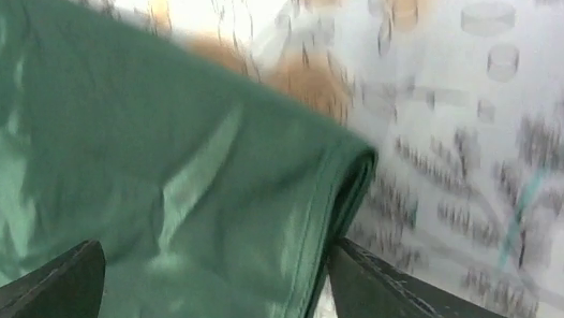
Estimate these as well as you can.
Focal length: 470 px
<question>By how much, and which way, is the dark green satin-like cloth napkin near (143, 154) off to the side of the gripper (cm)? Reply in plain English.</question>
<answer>Compared with the fingertips, the dark green satin-like cloth napkin near (143, 154) sits off to the side by 3.2 cm left.</answer>
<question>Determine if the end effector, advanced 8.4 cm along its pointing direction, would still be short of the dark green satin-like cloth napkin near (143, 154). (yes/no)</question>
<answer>No.</answer>
